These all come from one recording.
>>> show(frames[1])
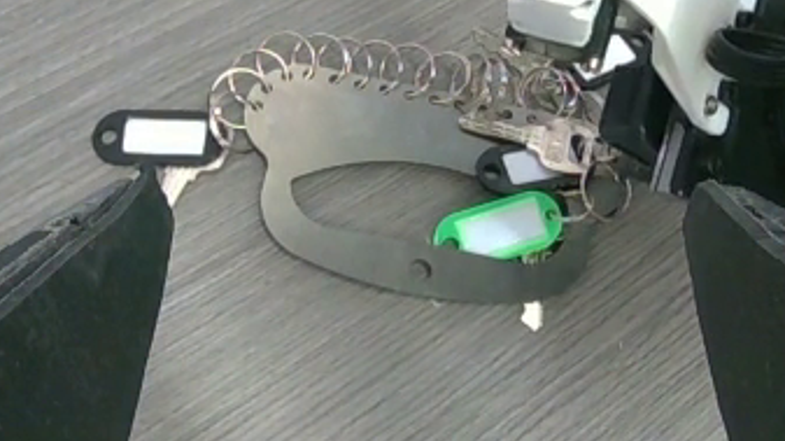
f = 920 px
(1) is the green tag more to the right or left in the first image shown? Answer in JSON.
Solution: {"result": "right"}
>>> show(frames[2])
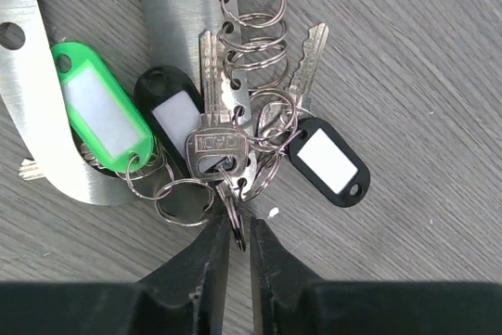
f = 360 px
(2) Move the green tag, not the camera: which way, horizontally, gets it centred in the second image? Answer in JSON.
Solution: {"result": "right"}
